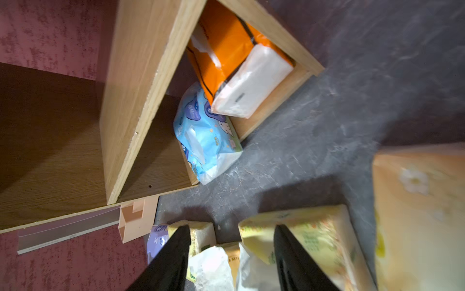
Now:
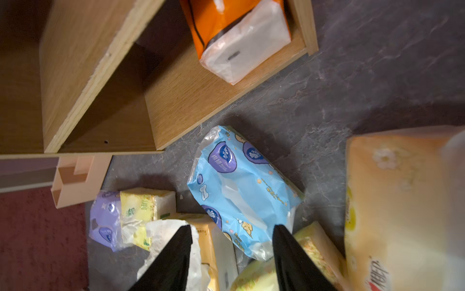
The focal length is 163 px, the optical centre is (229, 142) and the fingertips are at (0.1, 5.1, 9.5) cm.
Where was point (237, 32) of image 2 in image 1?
[237, 79]
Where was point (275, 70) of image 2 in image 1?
[283, 98]
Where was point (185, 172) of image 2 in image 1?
[219, 202]
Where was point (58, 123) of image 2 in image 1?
[113, 182]
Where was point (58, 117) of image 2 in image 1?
[112, 178]
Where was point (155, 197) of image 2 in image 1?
[195, 230]
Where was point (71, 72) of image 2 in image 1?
[117, 144]
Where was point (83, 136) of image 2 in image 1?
[133, 185]
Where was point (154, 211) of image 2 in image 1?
[195, 244]
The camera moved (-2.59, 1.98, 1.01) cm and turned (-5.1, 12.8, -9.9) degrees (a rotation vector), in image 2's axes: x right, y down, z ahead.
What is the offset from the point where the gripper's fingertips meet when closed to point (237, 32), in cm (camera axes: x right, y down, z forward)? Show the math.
Match in image 1: (237, 79)
Lens distortion: small, but non-square pixels can throw off triangulation
Depth by eye ≈ 15.4 cm
Right of the camera ≈ 0.7 cm
Down from the camera ≈ -9.7 cm
Offset = (right, down, depth) - fingertips = (0.7, -9.7, 15.4) - (0.1, 5.1, 9.5) = (0.6, -14.8, 5.9) cm
Is that point where the fingertips would close? no
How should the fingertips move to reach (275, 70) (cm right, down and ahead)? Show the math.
Match in image 1: (283, 98)
Lens distortion: small
Corrected for the turn = (283, 98) rotated by (5.1, -12.8, 9.9) degrees = (253, 91)
Disparity in x = 253 - 275 = -22 px
Pixels from centre = 253 - 229 = 24 px
Depth = (focal length × move right - pixels from centre × move ahead) / disparity = (163 × (-2.59) - 24 × 1.01) / (-22) = (-422.17 - 24.24) / (-22) = -446.41 / (-22) = 20.3 cm
Right of the camera ≈ 5.6 cm
Down from the camera ≈ -8.4 cm
Offset = (right, down, depth) - fingertips = (5.6, -8.4, 20.3) - (0.1, 5.1, 9.5) = (5.5, -13.5, 10.8) cm
Is that point where the fingertips would close? no
